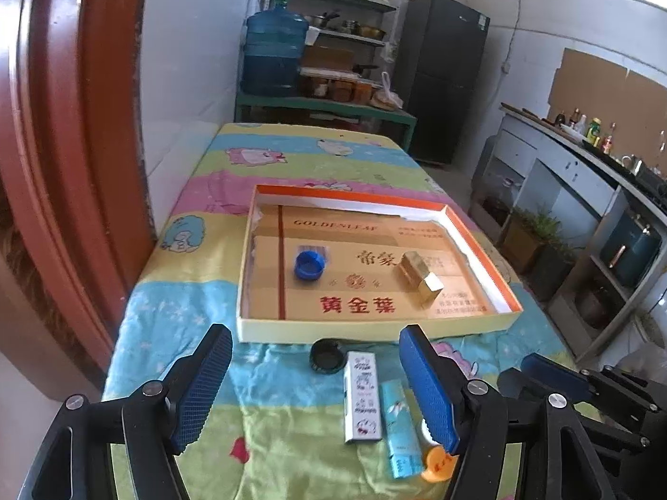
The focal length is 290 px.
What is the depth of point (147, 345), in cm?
20.7
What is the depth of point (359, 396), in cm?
19.9
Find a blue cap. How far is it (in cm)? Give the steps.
Pixel: (311, 263)
Opposite edges: (295, 265), (325, 265)
Size in pixels = 325 − 295 = 30 px
True size ≈ 3.1 cm
Distance = focal length × true size / size in pixels = 290 × 3.1 / 30 = 30.0 cm
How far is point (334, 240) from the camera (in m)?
0.35
